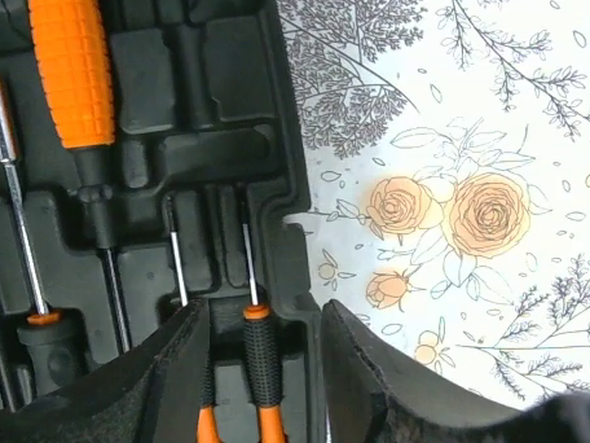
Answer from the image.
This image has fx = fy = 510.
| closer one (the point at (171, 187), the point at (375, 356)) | The point at (375, 356) |
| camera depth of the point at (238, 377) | 21.3 cm |
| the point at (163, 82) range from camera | 19.4 cm |
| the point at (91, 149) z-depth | 19.7 cm |
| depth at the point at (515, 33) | 22.1 cm |
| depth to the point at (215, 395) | 21.6 cm |
